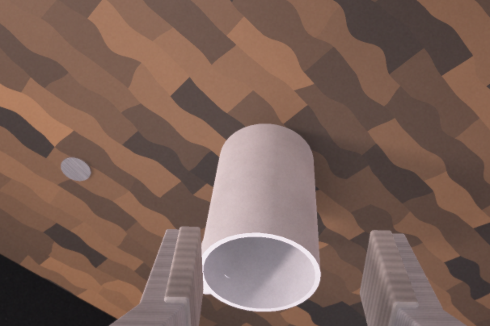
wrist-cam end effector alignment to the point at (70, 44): 13.3 cm left / 0.3 cm up
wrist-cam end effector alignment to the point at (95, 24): 11.3 cm left / 1.7 cm up
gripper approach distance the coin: 21.5 cm
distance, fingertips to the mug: 13.4 cm
